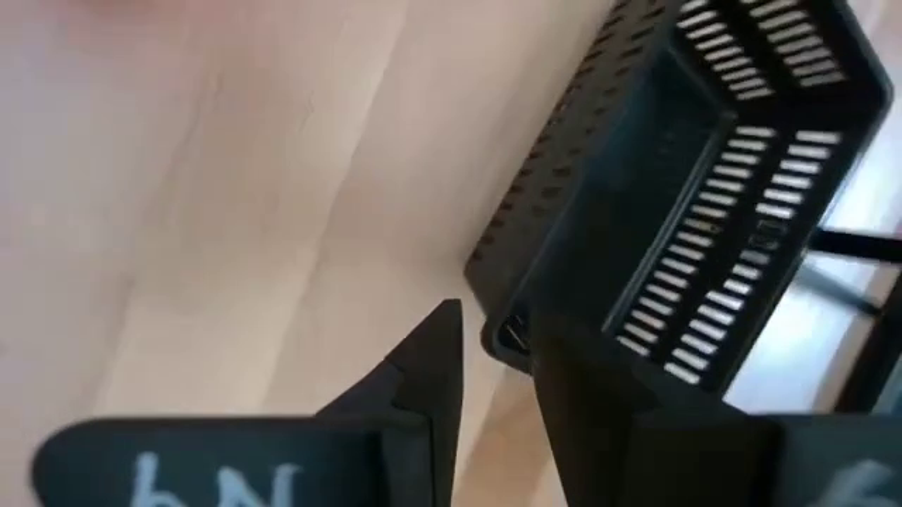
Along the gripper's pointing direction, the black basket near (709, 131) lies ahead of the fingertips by 12.0 cm.
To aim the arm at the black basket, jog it 10.8 cm right and 3.5 cm up.
